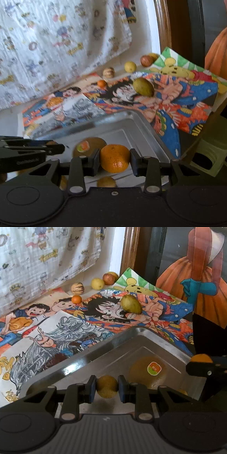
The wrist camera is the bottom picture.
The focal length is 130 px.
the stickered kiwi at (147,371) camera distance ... 17.2 cm
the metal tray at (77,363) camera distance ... 21.5 cm
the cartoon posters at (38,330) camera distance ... 28.3 cm
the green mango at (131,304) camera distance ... 37.4 cm
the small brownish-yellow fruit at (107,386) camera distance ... 13.5 cm
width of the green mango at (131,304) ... 7.2 cm
